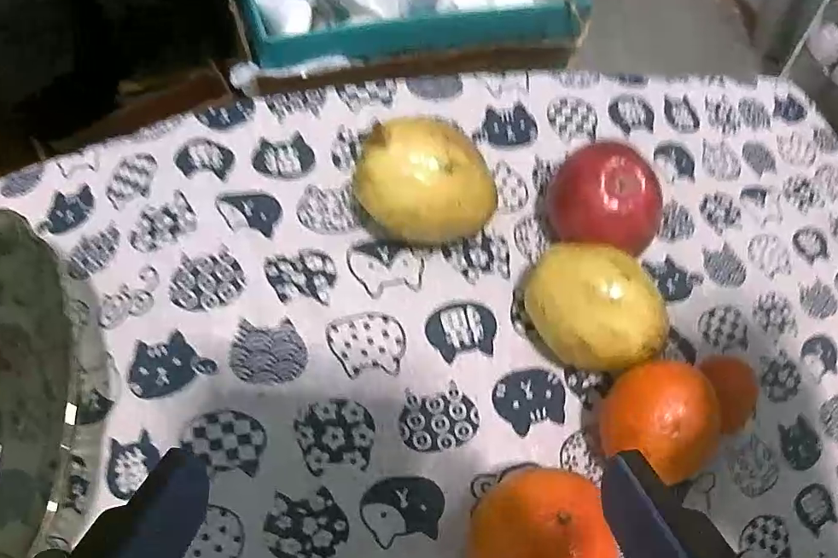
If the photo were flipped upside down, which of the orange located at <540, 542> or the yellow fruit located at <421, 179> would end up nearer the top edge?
The orange
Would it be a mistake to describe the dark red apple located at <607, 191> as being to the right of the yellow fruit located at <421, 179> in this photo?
No
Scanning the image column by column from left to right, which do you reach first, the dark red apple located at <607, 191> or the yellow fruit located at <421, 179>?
The yellow fruit
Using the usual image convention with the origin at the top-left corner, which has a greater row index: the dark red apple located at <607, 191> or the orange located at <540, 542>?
The orange
